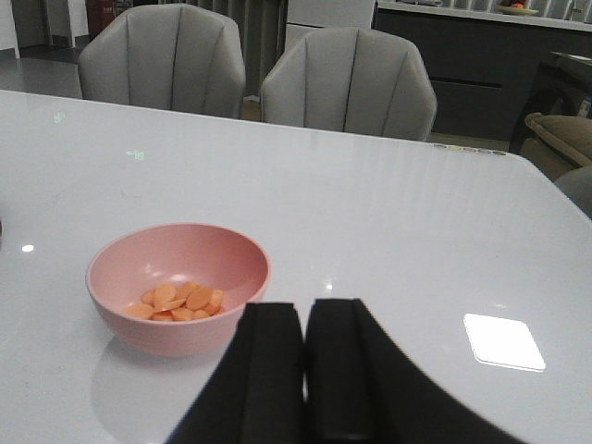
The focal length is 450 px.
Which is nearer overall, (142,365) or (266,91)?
(142,365)

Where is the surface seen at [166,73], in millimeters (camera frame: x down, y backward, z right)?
(-417, -1386, -384)

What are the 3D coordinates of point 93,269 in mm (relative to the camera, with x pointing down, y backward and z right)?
(43, -342, -149)

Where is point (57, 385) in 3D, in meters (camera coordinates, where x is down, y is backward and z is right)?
(0.118, -0.313, -0.160)

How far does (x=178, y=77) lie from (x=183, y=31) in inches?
5.18

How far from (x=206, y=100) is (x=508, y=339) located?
45.05 inches

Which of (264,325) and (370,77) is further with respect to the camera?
(370,77)

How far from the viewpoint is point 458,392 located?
34.2 centimetres

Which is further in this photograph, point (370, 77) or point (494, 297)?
point (370, 77)

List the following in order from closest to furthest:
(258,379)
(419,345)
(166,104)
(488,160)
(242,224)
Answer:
(258,379), (419,345), (242,224), (488,160), (166,104)

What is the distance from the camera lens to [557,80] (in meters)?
1.90

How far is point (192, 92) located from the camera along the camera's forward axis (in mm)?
1376

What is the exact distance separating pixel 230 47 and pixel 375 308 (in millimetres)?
1069

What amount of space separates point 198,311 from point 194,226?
8.7 centimetres

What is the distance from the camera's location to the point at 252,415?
7.2 centimetres

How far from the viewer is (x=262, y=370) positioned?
0.276ft

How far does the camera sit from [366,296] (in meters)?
0.44

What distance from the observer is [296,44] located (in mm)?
1286

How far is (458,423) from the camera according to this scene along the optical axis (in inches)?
2.69

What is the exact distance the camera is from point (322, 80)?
1.30 metres

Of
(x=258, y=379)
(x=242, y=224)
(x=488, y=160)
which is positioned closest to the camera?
(x=258, y=379)

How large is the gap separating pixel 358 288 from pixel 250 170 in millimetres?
307

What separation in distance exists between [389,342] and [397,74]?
4.154 ft
